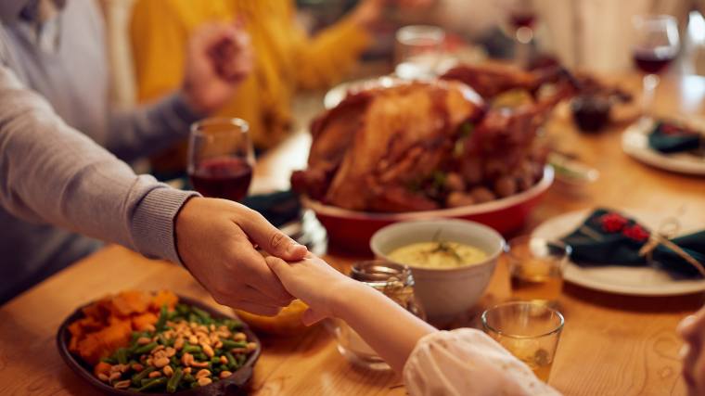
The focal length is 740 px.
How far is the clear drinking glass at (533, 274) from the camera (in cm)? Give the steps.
Edges: (537, 237), (537, 299)
True span ≈ 10.1 cm
Span in pixels = 299 − 237 = 62 px
Depth = focal length × true span ÷ span in pixels = 740 × 10.1 ÷ 62 = 120.5 cm
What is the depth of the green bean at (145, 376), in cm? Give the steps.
Edges: (133, 383), (155, 368)
True span ≈ 3.5 cm
Span in pixels = √((155 − 133)² + (383 − 368)²) = 27 px
Depth = focal length × true span ÷ span in pixels = 740 × 3.5 ÷ 27 = 95.9 cm
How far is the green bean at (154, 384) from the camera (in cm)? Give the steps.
Edges: (140, 389), (166, 382)
True span ≈ 3.4 cm
Span in pixels = √((166 − 140)² + (389 − 382)²) = 27 px
Depth = focal length × true span ÷ span in pixels = 740 × 3.4 ÷ 27 = 93.2 cm
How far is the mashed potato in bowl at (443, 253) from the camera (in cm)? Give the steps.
Edges: (386, 256), (488, 256)
True span ≈ 16.4 cm
Span in pixels = 488 − 386 = 102 px
Depth = focal length × true span ÷ span in pixels = 740 × 16.4 ÷ 102 = 119.0 cm
